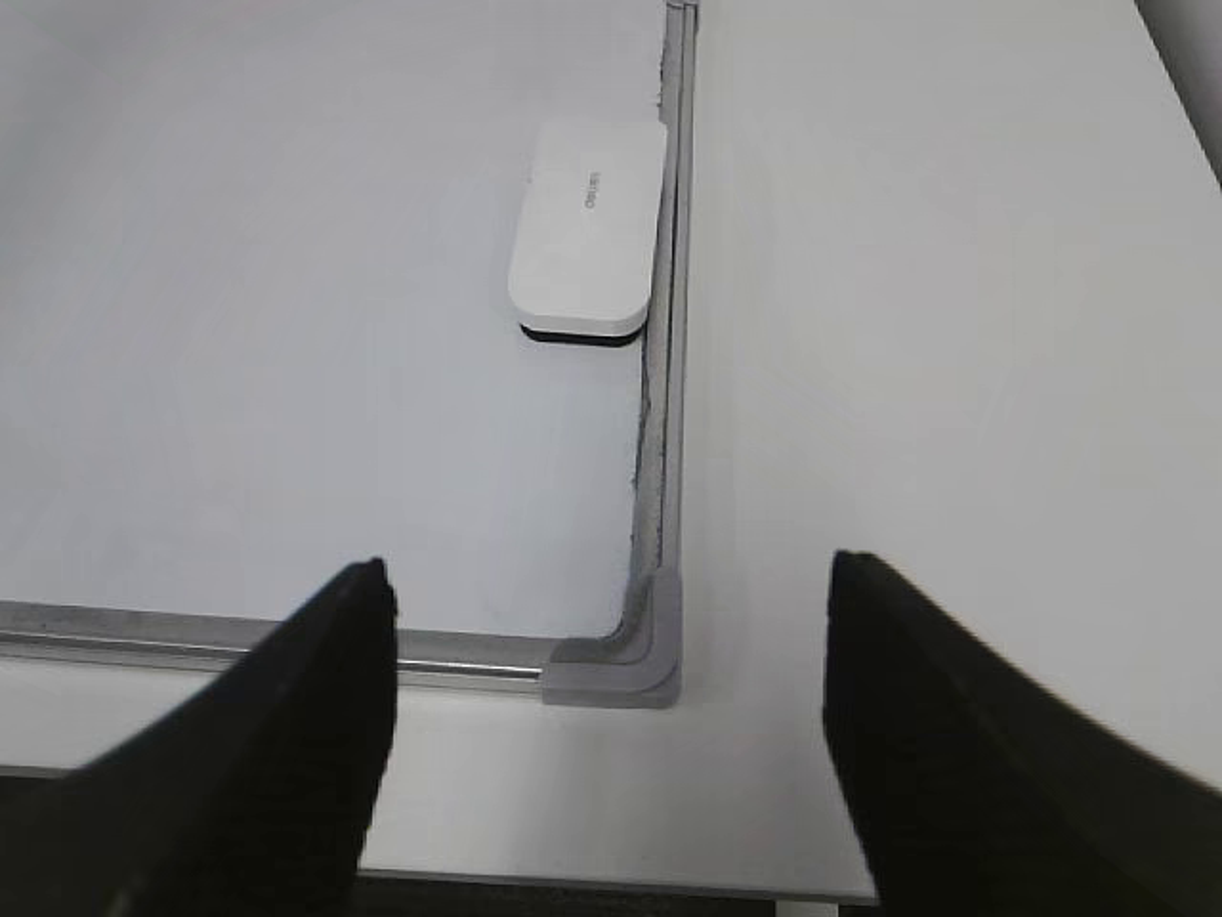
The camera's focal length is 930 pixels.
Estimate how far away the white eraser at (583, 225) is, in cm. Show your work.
Real span: about 6.6 cm
Edges: (519, 218), (656, 233)
Apparent span = sqrt((656 - 519)^2 + (233 - 218)^2) = 138 px
Depth = focal length * real span / apparent span = 930 * 6.6 / 138 = 44.5 cm
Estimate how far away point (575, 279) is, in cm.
40.8
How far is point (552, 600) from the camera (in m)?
0.338
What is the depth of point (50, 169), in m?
0.477
